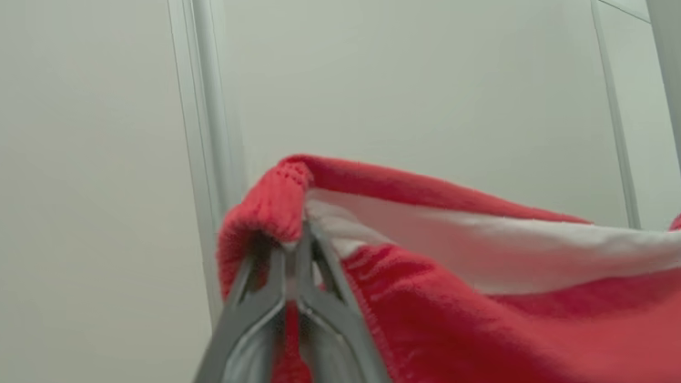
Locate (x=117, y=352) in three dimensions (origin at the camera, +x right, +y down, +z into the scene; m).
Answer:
(-0.227, 0.165, 0.430)

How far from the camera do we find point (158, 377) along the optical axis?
452mm

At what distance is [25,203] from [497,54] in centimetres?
83.6

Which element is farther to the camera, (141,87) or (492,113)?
(492,113)

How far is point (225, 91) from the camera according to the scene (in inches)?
21.49

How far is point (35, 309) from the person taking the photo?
1.270ft

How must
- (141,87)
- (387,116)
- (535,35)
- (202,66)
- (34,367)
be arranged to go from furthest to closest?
(535,35) > (387,116) > (202,66) > (141,87) > (34,367)

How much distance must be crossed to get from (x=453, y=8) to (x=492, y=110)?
201mm

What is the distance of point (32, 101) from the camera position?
0.407 metres

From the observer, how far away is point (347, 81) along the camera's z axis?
2.196 feet

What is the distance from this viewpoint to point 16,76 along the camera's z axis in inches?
15.74

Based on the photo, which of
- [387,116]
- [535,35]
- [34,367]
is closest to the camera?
[34,367]

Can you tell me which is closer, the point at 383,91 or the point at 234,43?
the point at 234,43

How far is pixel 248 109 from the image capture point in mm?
563

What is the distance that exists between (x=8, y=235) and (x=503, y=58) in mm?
877

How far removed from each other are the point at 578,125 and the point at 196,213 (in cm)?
88.2

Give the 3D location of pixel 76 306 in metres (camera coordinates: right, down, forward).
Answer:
(-0.259, 0.113, 0.410)

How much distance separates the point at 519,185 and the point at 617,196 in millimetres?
310

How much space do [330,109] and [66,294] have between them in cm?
41.0

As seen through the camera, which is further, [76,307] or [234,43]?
[234,43]

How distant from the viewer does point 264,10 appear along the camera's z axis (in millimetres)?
595

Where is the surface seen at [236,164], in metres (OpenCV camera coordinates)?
(-0.129, -0.034, 0.544)

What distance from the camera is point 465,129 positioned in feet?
2.689
